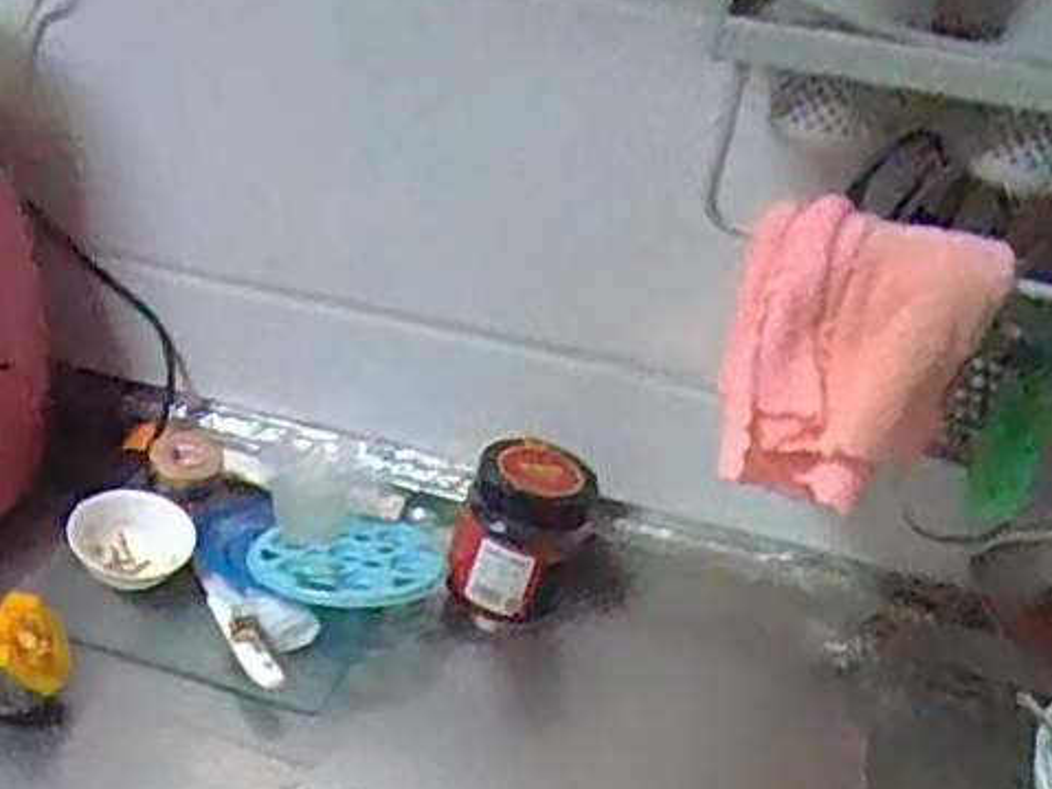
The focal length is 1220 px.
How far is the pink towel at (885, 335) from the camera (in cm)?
63.5
